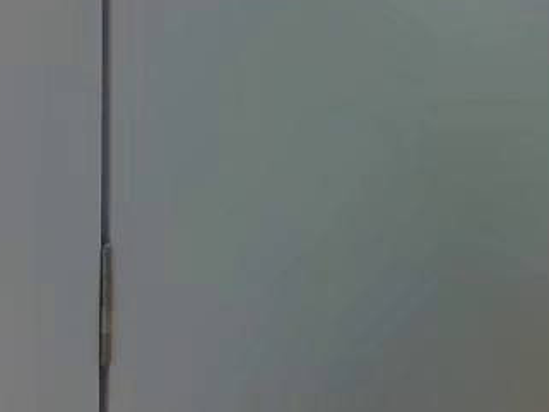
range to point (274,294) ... 43 cm
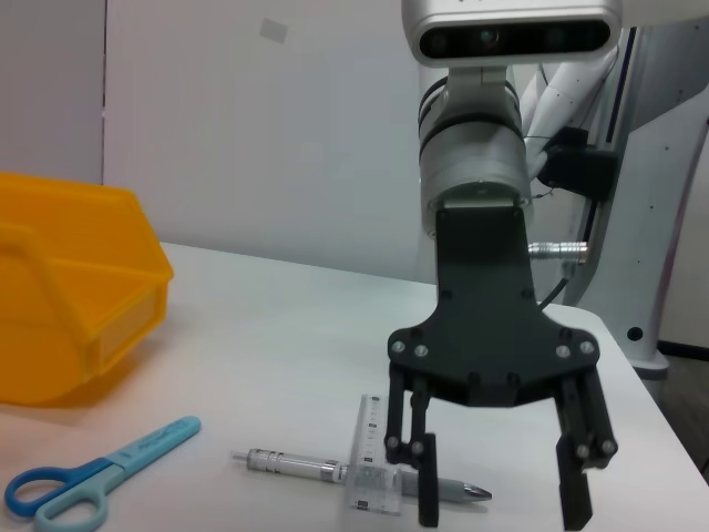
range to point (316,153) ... 81 cm
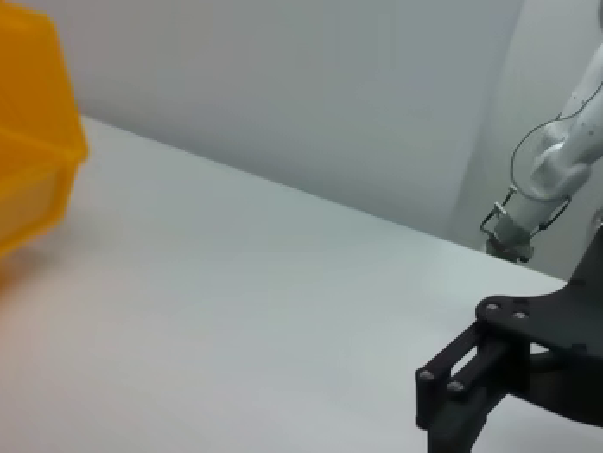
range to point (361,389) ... 51 cm
